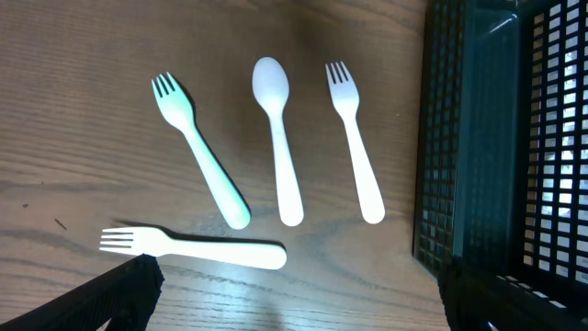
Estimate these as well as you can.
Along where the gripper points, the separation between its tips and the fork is 172 mm.
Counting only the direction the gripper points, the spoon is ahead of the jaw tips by 194 mm.
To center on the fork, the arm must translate left.
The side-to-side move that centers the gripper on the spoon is 16 mm left.
